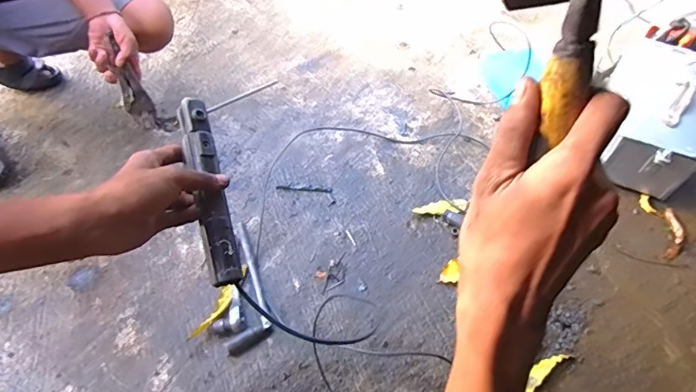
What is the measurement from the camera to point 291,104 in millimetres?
1122

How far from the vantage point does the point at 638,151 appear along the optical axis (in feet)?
2.997

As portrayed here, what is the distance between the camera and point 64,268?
2.641 ft

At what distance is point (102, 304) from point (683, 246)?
108.0cm

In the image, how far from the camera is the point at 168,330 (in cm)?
75.6

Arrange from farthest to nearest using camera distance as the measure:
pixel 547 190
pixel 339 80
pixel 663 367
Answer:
pixel 339 80 > pixel 663 367 > pixel 547 190

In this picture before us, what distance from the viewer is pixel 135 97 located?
0.987m

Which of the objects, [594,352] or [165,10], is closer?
[594,352]

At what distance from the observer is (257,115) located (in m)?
1.084

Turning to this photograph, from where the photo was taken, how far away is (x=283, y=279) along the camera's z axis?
0.833 metres

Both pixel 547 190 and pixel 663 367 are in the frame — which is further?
pixel 663 367

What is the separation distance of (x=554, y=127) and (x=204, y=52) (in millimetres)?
1230

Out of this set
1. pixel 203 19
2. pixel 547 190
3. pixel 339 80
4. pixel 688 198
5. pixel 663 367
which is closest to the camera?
pixel 547 190

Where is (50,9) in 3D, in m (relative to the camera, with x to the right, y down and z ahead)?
(-0.583, -0.366, 0.900)

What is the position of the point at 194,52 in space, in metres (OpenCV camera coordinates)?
(-0.433, -0.406, 1.300)

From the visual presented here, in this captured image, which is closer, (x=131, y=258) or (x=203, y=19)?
(x=131, y=258)

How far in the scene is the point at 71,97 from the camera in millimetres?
1115

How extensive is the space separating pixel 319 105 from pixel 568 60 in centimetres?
92.2

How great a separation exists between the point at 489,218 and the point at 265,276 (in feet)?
2.052

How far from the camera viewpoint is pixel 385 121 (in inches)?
43.15

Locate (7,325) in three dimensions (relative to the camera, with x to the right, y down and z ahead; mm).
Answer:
(-547, 208, 742)

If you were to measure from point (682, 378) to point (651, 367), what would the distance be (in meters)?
0.047

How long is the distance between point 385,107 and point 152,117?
546 mm
